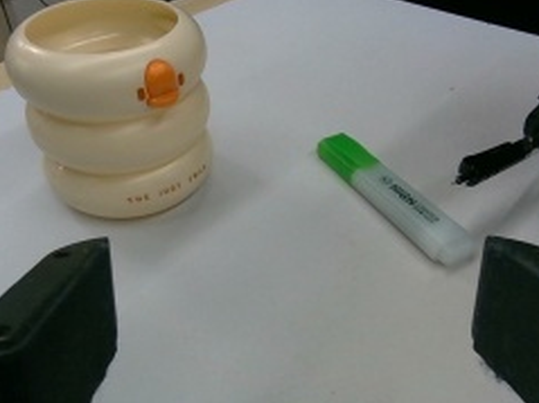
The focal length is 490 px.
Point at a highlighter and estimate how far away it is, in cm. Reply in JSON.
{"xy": [434, 233], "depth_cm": 26.0}
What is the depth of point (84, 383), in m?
0.08
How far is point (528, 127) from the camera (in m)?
0.28
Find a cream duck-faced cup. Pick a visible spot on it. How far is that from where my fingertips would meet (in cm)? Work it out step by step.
Where the fingertips would meet: at (298, 262), depth ≈ 11.4 cm
Cream duck-faced cup: at (107, 55), depth ≈ 22.3 cm
Ahead = object depth - fingertip depth = 22.3 - 11.4 = 10.9 cm
Right of the fingertips ≈ -7.8 cm
Down from the fingertips ≈ -8.8 cm
Distance = √(ahead² + right² + down²) = √(10.9² + (-7.8)² + (-8.8)²) = 16.0 cm
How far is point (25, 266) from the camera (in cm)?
26.0
